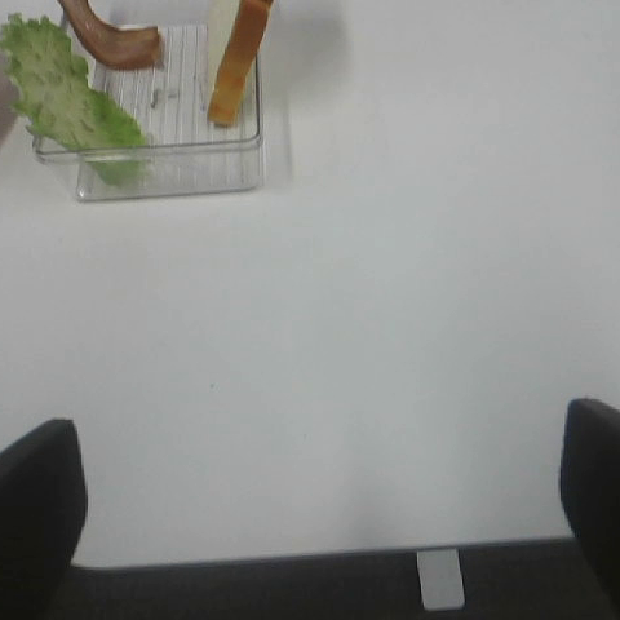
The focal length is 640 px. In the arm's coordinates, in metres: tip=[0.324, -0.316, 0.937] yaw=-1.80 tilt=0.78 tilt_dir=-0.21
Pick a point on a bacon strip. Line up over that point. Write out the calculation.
Bacon strip: pixel (113, 39)
Spot straight below the gripper: (309, 525)
Gap right in the picture ≈ -0.140 m
Gap up in the picture ≈ 0.330 m
Picture right, in the arm's axes = (cos(yaw), sin(yaw)) = (cos(-1.80), sin(-1.80)) = (-0.227, -0.974)
Picture up, in the arm's axes = (-sin(yaw), cos(yaw)) = (0.974, -0.227)
Move = gap right × picture right + gap up × picture up = -0.140 × (-0.227, -0.974) + 0.330 × (0.974, -0.227) = (0.353, 0.061) m
New position = tip + move = (0.324, -0.316) + (0.353, 0.061) = (0.677, -0.255) m
Distance to move = √(0.353² + 0.061²) = 0.358 m
Lined up before the move (within 0.02 m)? 0.358 ≥ 0.02, so no
